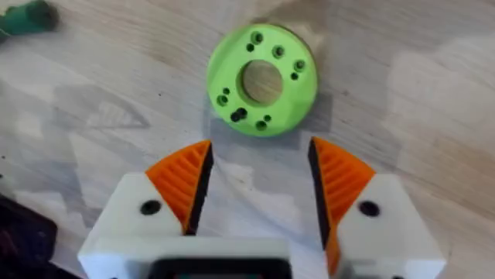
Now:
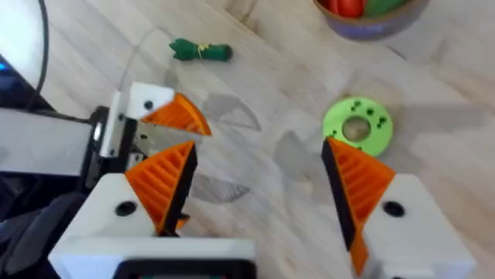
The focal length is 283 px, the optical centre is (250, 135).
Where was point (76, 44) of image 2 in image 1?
out of view
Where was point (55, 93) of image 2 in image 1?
out of view
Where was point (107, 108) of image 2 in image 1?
out of view
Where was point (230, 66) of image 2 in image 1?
[64, 36]
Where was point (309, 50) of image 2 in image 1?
out of view
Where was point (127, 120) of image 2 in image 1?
out of view
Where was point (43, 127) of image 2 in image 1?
out of view
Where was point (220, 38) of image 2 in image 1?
out of view
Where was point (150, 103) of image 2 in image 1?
out of view
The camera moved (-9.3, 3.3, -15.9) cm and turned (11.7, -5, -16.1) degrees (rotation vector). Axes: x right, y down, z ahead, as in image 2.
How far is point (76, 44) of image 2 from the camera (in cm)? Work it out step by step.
Match in image 1: out of view, so can't triangulate
Depth by eye ≈ 55.6 cm
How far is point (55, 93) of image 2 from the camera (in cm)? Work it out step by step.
Match in image 1: out of view, so can't triangulate
Depth by eye ≈ 58.2 cm
